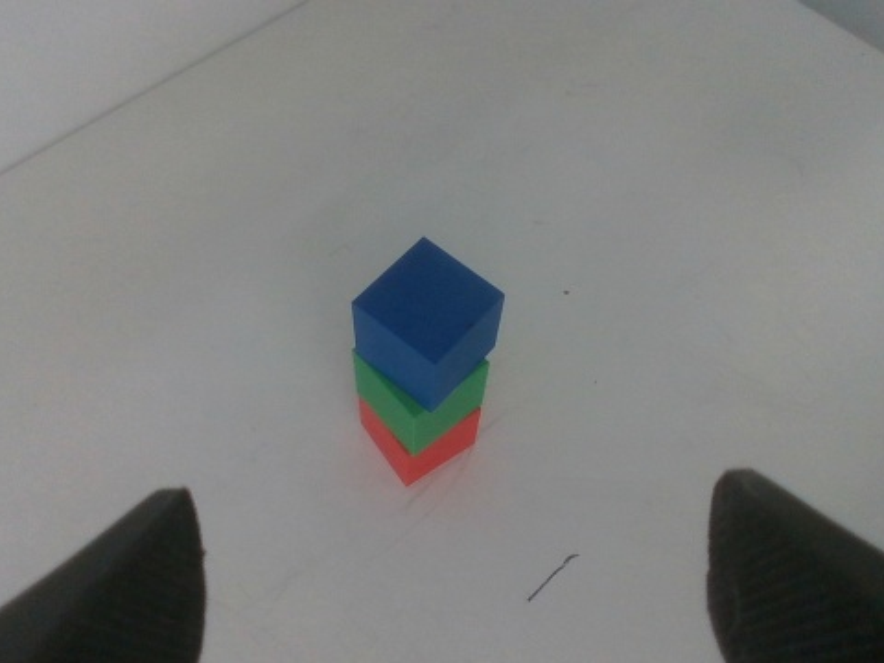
**Question:** Looking down from my wrist, is the green cube at (x=417, y=424) off to my left?
**Answer:** Yes

**Question:** What is the lateral distance, with direction, from the gripper tips to the blue cube at (x=428, y=306)?
**Answer:** About 6 mm to the left.

**Question:** How much more forward travel do the fingers need to be level with the green cube at (x=417, y=424)?
**Answer:** 267 mm.

